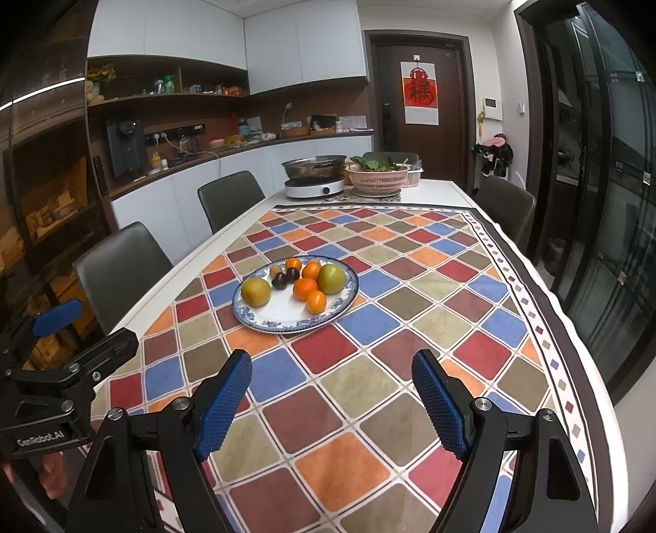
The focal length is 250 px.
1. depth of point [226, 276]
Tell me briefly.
By my estimate, point [226, 276] is 514 mm from the camera.
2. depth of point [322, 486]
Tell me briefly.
By my estimate, point [322, 486] is 179 mm from the camera.
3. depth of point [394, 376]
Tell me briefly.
By my estimate, point [394, 376] is 282 mm from the camera.
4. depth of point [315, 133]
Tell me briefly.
By my estimate, point [315, 133] is 1941 mm from the camera.
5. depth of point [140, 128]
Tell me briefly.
By my estimate, point [140, 128] is 1005 mm from the camera.
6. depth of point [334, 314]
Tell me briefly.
By my estimate, point [334, 314] is 364 mm from the camera.
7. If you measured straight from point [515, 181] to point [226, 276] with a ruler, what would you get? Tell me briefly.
Point [515, 181] and point [226, 276] are 2216 mm apart.
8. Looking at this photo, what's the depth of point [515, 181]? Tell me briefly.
The camera sees point [515, 181] at a depth of 1577 mm.
